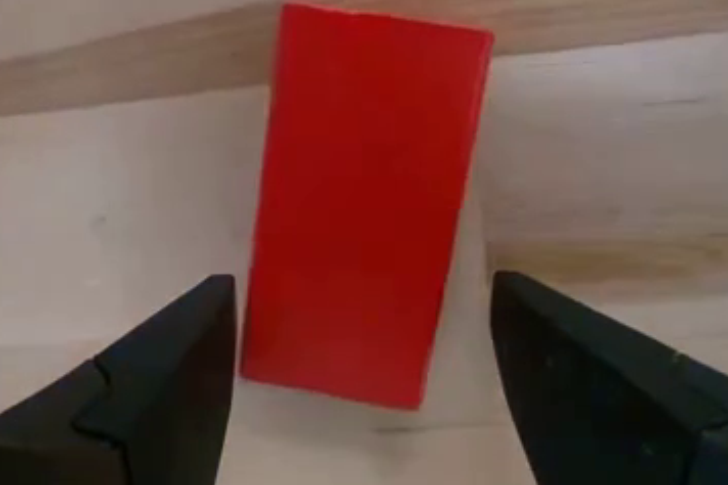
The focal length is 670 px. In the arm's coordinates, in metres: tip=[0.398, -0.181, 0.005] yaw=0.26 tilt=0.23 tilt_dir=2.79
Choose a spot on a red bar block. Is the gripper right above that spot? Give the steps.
Red bar block: pixel (362, 201)
Spot straight below the gripper: (372, 299)
Offset right in the image: about -0.001 m
Offset up in the image: about 0.018 m
Image right, in the arm's axes = (cos(yaw), sin(yaw)) = (cos(0.26), sin(0.26)) = (0.966, 0.257)
Image up, in the arm's axes = (-sin(yaw), cos(yaw)) = (-0.257, 0.966)
Move = offset right * image right + offset up * image up = -0.001 * (0.966, 0.257) + 0.018 * (-0.257, 0.966) = (-0.006, 0.017) m
Target = tip + move = (0.398, -0.181) + (-0.006, 0.017) = (0.392, -0.164) m
Length of the move = sqrt((-0.006)^2 + 0.017^2) = 0.018 m
Lined up (within 0.02 m)? 0.018 < 0.02, so yes
